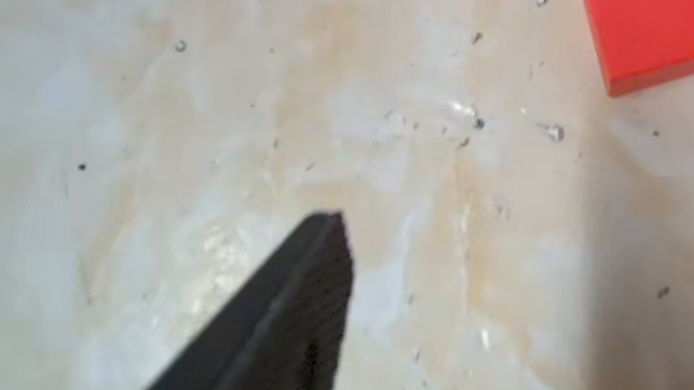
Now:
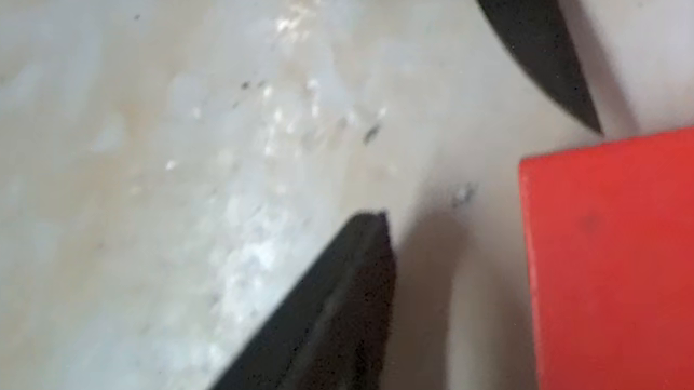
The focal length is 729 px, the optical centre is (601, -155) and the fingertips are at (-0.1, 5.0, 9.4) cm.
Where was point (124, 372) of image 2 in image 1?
[368, 103]
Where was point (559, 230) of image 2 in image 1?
out of view
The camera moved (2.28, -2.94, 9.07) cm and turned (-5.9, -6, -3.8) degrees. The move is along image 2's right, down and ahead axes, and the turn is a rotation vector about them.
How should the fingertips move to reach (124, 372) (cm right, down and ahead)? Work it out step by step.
Match in image 1: (368, 103)
Lens distortion: small
Without the rotation = (368, 103) rotated by (5.9, 6, 3.8) degrees = (442, 3)
Shift in y = 3 − 372 = -369 px
Pixels from centre = 3 − (-155) = 158 px
Depth = (focal length × move down − pixels from centre × move ahead) ÷ shift = (729 × (-2.94) − 158 × 9.07) ÷ (-369) = (-2143.26 − 1433.06) ÷ (-369) = -3576.32 ÷ (-369) = 9.7 cm
Right of the camera ≈ -6.4 cm
Down from the camera ≈ 6.6 cm
Offset = (right, down, depth) − fingertips = (-6.4, 6.6, 9.7) − (-0.1, 5.0, 9.4) = (-6.3, 1.6, 0.3) cm
Would the fingertips close on that exact spot? no
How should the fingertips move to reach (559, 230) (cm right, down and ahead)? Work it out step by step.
Match in image 1: out of view, so can't triangulate
Depth by eye ≈ 9.0 cm
Right of the camera ≈ -0.5 cm
Down from the camera ≈ 4.5 cm
Offset = (right, down, depth) − fingertips = (-0.5, 4.5, 9.0) − (-0.1, 5.0, 9.4) = (-0.4, -0.5, -0.4) cm
Would the fingertips close on that exact spot? yes
